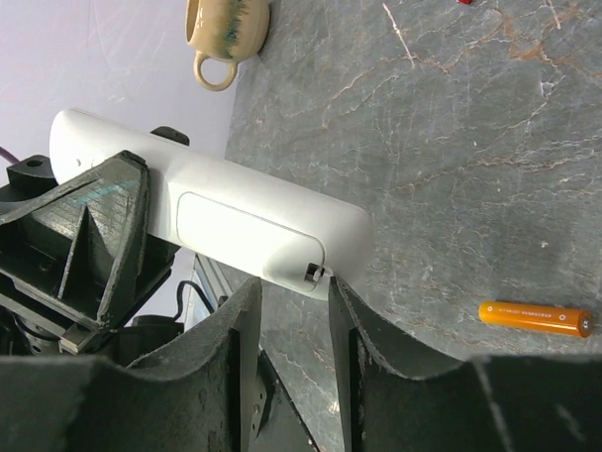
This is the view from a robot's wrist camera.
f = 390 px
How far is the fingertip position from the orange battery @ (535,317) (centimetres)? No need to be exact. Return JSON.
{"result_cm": 10}

